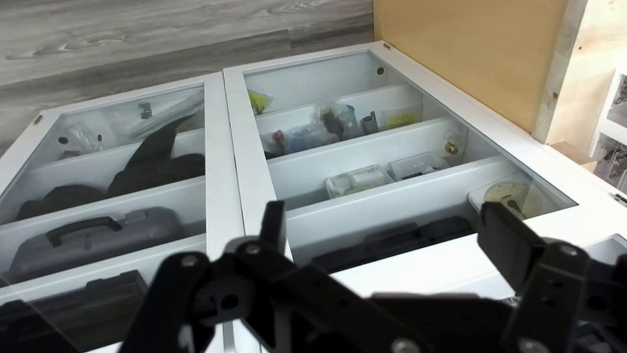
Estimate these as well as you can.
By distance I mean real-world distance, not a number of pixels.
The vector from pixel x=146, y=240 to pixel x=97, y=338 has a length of 8 inches.
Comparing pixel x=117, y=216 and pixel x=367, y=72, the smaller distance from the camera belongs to pixel x=117, y=216.
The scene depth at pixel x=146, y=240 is 31 inches.
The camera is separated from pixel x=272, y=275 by 4 inches.
